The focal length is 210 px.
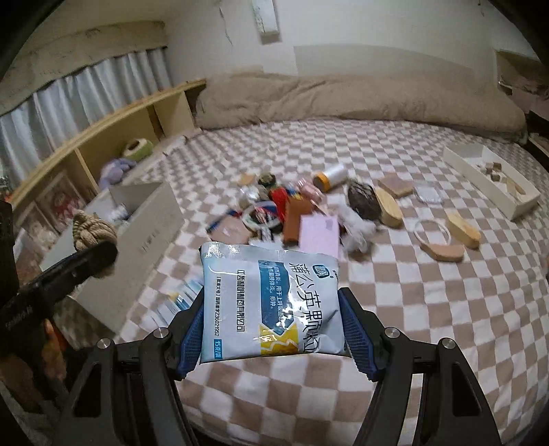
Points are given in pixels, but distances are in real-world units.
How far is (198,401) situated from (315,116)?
41.80 inches

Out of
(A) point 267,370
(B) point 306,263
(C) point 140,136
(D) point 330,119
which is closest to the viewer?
(B) point 306,263

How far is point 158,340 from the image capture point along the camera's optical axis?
0.213 feet

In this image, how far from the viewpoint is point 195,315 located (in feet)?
0.276

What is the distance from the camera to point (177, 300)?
29.8 centimetres

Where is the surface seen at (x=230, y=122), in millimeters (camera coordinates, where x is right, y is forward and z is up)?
(-232, 945, 574)

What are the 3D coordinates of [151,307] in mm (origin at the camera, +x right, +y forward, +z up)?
(-213, 303, -122)

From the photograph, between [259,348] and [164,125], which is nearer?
[259,348]

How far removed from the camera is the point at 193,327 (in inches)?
3.05

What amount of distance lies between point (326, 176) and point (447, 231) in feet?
0.929

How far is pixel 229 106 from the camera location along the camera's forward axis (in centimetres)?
91.6

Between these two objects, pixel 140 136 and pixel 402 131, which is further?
pixel 140 136

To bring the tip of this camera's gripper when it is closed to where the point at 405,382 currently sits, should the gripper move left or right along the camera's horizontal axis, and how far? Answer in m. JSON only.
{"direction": "right", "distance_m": 0.040}

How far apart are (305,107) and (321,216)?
760 millimetres

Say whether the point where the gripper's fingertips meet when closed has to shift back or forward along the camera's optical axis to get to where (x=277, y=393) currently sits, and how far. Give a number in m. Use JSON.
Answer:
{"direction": "forward", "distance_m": 0.061}

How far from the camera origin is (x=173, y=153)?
0.838 meters

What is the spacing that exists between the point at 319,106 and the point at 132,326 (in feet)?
3.442

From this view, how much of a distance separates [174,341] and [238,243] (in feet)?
1.013

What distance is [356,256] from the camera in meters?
0.317

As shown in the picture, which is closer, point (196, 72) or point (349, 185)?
point (349, 185)

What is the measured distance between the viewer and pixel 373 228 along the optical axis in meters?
0.299

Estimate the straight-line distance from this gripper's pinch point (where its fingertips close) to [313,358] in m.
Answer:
0.143

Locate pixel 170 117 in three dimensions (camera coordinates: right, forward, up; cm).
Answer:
(-63.0, 99.8, 70.1)

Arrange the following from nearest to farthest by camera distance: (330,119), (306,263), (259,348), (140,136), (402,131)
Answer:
(259,348), (306,263), (402,131), (330,119), (140,136)

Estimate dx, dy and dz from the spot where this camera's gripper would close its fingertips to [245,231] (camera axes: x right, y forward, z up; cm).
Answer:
(-5.8, 25.8, 4.6)

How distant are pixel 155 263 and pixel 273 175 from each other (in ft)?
1.174

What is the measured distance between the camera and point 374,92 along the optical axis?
73.6 cm
